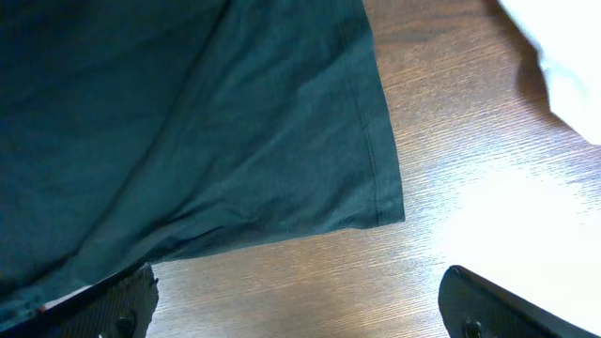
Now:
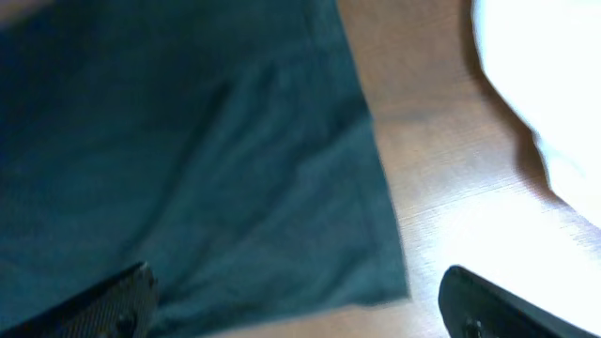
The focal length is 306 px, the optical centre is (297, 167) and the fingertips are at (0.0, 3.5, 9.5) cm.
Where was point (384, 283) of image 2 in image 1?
[380, 207]
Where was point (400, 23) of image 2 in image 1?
out of view
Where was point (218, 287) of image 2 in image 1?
[220, 208]
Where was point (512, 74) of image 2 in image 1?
out of view
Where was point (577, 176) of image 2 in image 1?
[579, 94]
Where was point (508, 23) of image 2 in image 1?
out of view
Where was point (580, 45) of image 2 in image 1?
out of view
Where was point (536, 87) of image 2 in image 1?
out of view
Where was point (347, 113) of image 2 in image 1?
[348, 32]
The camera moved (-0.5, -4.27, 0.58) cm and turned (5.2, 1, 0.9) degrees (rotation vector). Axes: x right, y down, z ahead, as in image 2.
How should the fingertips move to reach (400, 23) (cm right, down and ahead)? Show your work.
Same point in image 1: out of view, so can't triangulate
Depth ≈ 24.3 cm
Right of the camera = (x - centre x) · depth / focal length = (400 - 297) · 24.3 / 306 = 8.2 cm
Down from the camera = (y - centre y) · depth / focal length = (23 - 167) · 24.3 / 306 = -11.4 cm
From the fingertips = (right, down, depth) - fingertips = (8.2, -11.4, 24.3) - (0.0, 3.5, 9.5) = (8.2, -14.9, 14.8) cm
Would the fingertips close on that exact spot? no
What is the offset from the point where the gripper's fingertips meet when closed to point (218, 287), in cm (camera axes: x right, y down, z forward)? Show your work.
Same point in image 1: (220, 208)
Lens distortion: small
Without the rotation = (220, 208) rotated by (-5.2, -1, -0.9) degrees = (214, 238)
Disparity in y = 238 - 287 = -49 px
Pixels from centre = 238 - 167 = 71 px
Depth = (focal length · move down - pixels from centre · move ahead) / disparity = (306 · (-4.27) - 71 · 0.58) / (-49) = (-1306.62 - 41.18) / (-49) = -1347.8 / (-49) = 27.5 cm
Right of the camera = (x - centre x) · depth / focal length = (218 - 297) · 27.5 / 306 = -7.1 cm
Down from the camera = (y - centre y) · depth / focal length = (287 - 167) · 27.5 / 306 = 10.8 cm
From the fingertips = (right, down, depth) - fingertips = (-7.1, 10.8, 27.5) - (0.0, 3.5, 9.5) = (-7.1, 7.3, 18.0) cm
Would the fingertips close on that exact spot? no
